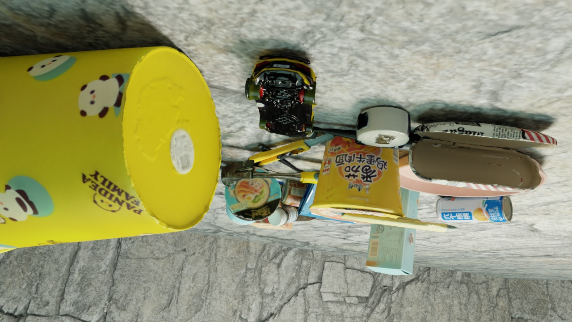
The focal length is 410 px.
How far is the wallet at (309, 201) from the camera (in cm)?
84.0
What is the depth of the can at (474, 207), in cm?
82.7
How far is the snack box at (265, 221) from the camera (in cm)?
99.1
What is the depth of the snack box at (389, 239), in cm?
80.7
